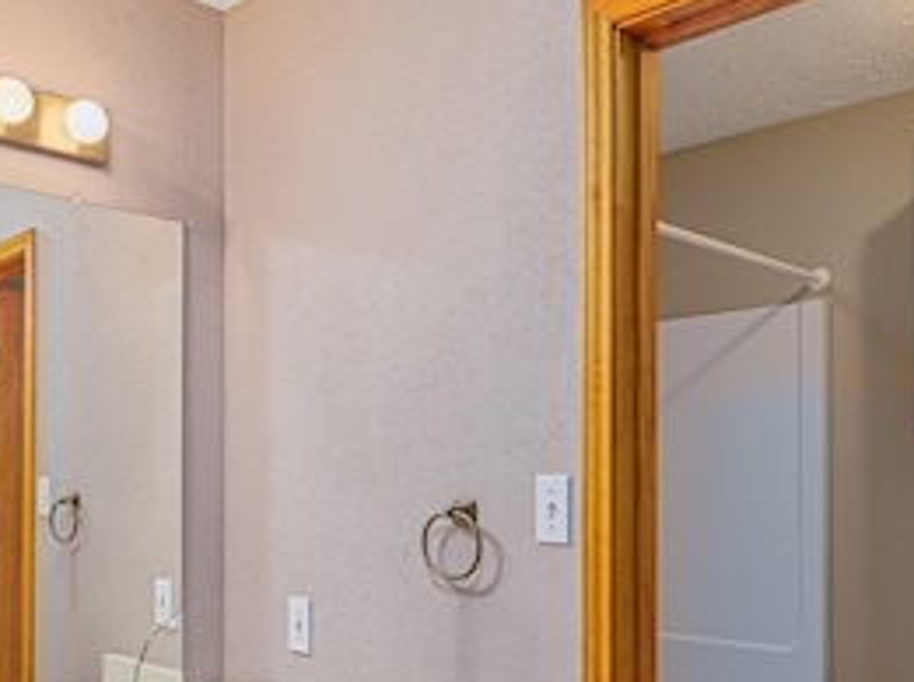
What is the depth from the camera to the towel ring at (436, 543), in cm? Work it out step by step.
Opposite edges: (457, 501), (457, 592)
Physical span parallel to the image plane ≈ 17.0 cm
Span in pixels = 592 - 501 = 91 px
Focal length ≈ 1060 px
Depth = focal length * physical span / span in pixels = 1060 * 17.0 / 91 = 198.0 cm
